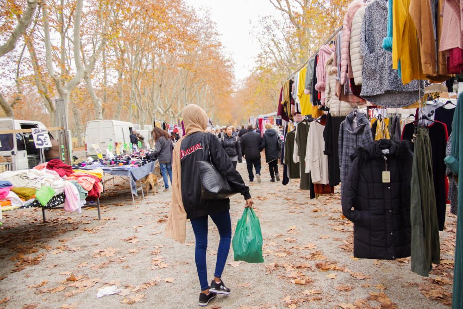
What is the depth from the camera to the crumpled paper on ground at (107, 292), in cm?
374.2
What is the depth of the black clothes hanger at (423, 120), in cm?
328.4
